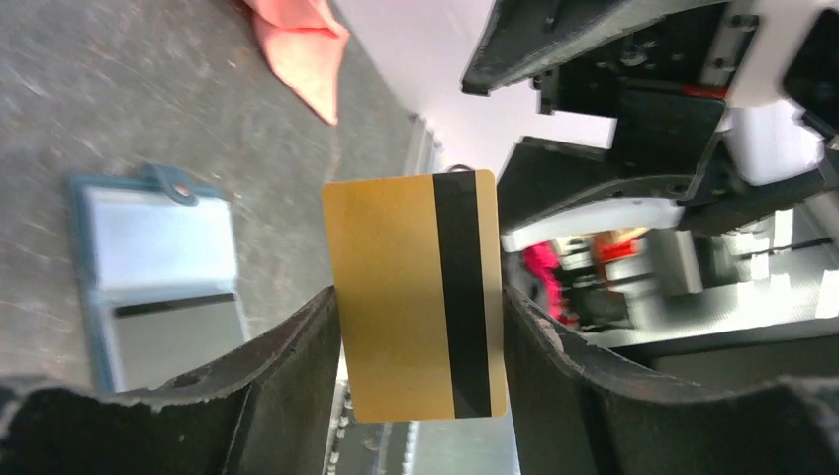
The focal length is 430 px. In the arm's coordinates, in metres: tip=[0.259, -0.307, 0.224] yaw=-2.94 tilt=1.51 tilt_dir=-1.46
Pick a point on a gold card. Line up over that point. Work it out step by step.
Gold card: pixel (412, 225)
Where the gripper would land: (420, 292)
Gap right in the image ≈ -0.023 m
Gap up in the image ≈ 0.011 m
Image right, in the arm's axes = (cos(yaw), sin(yaw)) = (cos(-2.94), sin(-2.94)) = (-0.980, -0.200)
Image up, in the arm's axes = (-sin(yaw), cos(yaw)) = (0.200, -0.980)
Move = gap right × image right + gap up × image up = -0.023 × (-0.980, -0.200) + 0.011 × (0.200, -0.980) = (0.025, -0.006) m
Goal = tip + move = (0.259, -0.307) + (0.025, -0.006) = (0.284, -0.313) m
Length of the move = √(0.025² + (-0.006)²) = 0.026 m
Lined up before the move (within 0.02 m)? 0.026 ≥ 0.02, so no
